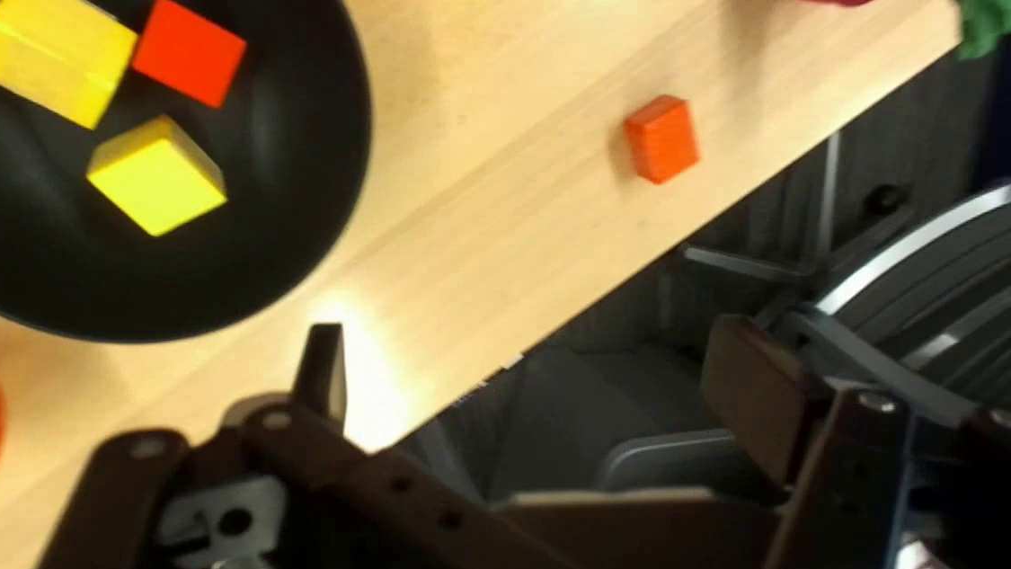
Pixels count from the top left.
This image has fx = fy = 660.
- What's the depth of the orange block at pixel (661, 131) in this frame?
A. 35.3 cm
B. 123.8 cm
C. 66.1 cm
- A. 35.3 cm
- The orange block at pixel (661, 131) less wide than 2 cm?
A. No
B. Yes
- A. No
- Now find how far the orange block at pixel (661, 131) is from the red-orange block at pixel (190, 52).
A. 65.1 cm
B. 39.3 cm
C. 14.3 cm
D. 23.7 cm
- D. 23.7 cm
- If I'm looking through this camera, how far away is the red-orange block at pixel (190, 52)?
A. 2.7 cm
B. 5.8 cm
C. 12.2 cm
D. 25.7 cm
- D. 25.7 cm
